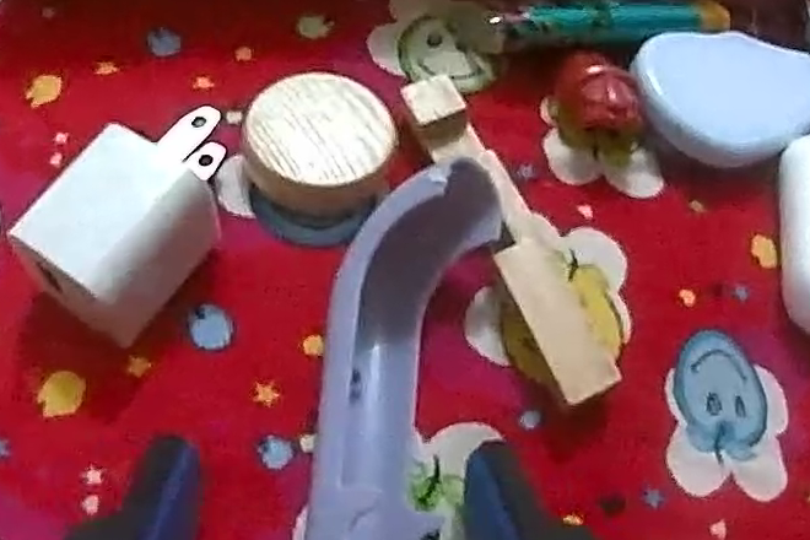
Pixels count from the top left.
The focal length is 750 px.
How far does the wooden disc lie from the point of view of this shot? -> 5.9 in.
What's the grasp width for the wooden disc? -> Approximately 1.2 in.
